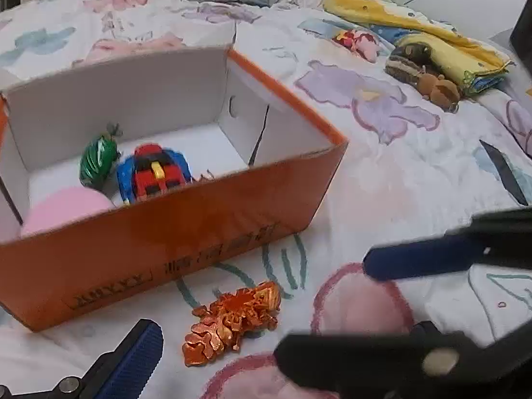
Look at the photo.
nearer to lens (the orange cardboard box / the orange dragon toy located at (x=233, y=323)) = the orange cardboard box
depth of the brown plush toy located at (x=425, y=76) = 53.9 centimetres
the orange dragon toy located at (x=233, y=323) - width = 3.3 centimetres
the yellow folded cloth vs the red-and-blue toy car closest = the red-and-blue toy car
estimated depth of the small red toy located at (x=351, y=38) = 60.8 centimetres
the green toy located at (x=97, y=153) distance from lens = 18.6 centimetres
